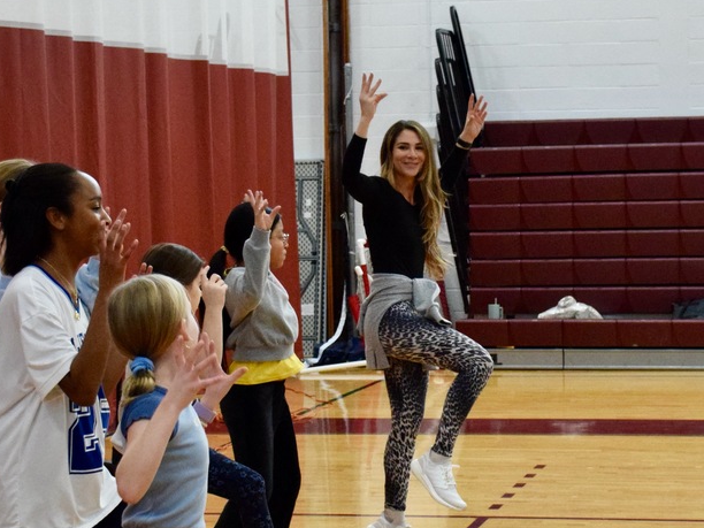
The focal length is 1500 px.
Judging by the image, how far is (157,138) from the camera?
9.37 meters

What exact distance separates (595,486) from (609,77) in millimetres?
6973

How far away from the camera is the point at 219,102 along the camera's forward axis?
10.1 meters

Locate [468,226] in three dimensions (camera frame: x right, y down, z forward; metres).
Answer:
(1.03, -0.33, 13.15)

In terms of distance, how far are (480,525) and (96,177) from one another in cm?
366

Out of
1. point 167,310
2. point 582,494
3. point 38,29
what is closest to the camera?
point 167,310

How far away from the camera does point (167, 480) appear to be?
9.08 ft

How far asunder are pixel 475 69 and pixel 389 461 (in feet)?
27.6

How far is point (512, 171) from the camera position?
13135mm

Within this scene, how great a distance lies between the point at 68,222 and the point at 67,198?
5 cm

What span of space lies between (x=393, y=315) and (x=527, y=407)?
4.63 metres

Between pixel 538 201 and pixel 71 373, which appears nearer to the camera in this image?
pixel 71 373

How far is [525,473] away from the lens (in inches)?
289

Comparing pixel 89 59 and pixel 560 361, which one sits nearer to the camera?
pixel 89 59

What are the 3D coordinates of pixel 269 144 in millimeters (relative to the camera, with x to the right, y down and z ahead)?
(-584, -857, 10970)

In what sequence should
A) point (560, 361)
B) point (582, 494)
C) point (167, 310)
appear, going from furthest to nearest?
point (560, 361), point (582, 494), point (167, 310)

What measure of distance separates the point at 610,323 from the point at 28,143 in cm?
579

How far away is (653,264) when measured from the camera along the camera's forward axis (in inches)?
497

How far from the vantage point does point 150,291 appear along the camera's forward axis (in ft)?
9.01

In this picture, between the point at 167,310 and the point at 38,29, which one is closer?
the point at 167,310

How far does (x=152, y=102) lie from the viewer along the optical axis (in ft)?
30.8

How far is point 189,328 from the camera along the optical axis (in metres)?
2.76

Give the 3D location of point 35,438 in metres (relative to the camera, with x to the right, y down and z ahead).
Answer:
(-0.64, 0.35, 3.07)
